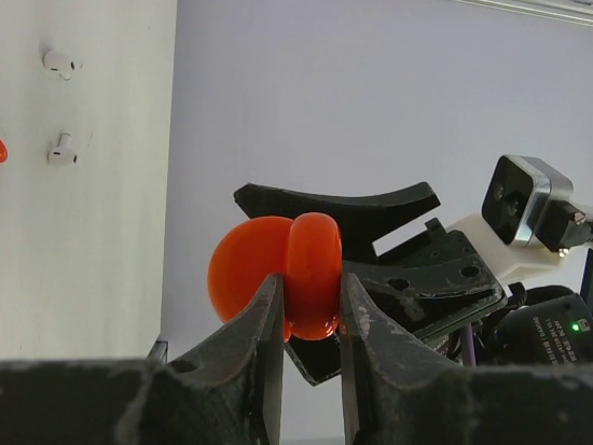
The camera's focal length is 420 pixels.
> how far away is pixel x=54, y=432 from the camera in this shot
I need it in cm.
approx. 3.2 centimetres
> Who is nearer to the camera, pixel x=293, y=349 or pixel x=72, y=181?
pixel x=293, y=349
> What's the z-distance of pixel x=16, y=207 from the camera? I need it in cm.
approx. 24.7 centimetres
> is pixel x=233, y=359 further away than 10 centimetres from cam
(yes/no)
no
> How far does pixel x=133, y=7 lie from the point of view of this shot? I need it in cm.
approx. 44.8 centimetres
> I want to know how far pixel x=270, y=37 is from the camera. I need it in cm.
approx. 76.7 centimetres
